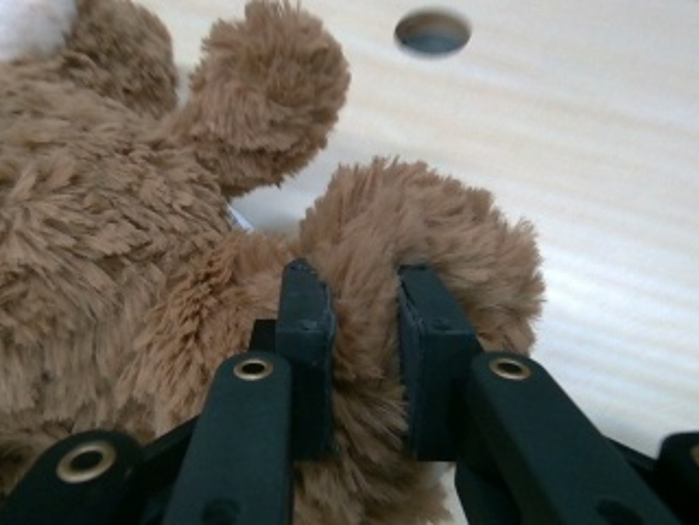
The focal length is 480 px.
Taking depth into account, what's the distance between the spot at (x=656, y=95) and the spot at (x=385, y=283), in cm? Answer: 27.1 cm.
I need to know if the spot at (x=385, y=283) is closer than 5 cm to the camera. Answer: No.
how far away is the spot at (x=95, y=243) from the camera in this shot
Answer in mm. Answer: 114 mm.
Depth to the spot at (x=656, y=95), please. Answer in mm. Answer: 285 mm.
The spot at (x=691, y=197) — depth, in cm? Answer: 25.0 cm.
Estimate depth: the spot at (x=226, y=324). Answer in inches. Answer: 4.2 in.
